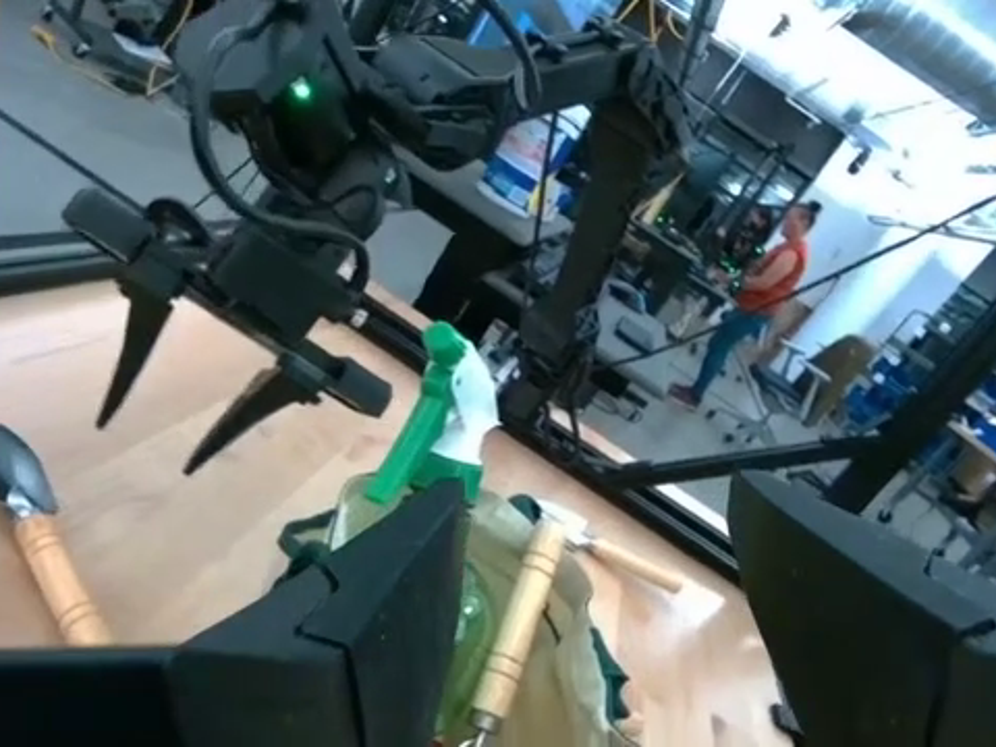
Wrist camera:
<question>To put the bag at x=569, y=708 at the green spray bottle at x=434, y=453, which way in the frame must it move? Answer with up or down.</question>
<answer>up</answer>
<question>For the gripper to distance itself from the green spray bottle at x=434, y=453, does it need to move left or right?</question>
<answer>right</answer>
